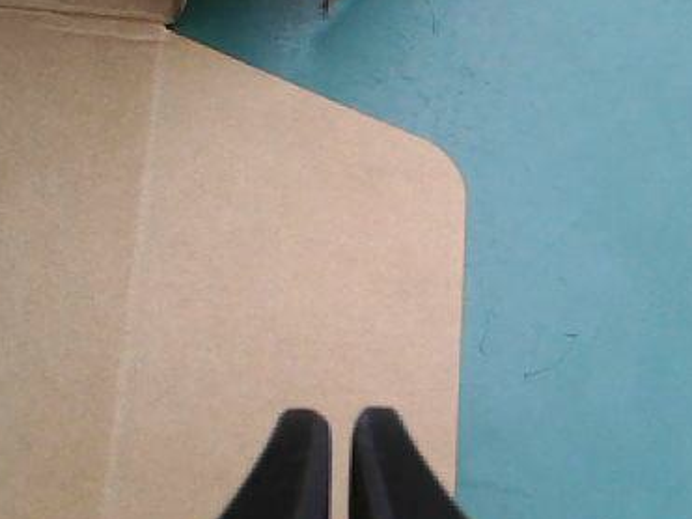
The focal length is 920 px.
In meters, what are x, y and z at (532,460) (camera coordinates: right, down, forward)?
(0.055, 0.059, 0.278)

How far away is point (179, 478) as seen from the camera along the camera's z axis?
264 millimetres

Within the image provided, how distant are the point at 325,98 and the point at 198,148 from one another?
0.140 feet

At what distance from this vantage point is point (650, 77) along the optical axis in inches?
11.88

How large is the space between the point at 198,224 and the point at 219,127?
0.03m

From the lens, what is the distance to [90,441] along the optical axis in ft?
0.86

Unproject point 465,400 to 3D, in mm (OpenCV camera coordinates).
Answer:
(36, 42, 278)

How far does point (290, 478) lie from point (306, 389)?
175mm

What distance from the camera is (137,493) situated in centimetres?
26.2

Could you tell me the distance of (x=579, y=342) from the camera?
285 millimetres

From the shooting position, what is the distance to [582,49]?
300 millimetres

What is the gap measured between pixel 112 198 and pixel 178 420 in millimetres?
69

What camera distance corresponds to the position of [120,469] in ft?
0.86

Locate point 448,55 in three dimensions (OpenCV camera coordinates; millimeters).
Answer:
(33, -66, 295)

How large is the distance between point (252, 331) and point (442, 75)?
3.99 inches

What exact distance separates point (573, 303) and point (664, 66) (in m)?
0.09

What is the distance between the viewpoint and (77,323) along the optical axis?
267 mm

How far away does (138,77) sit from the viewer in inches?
11.06
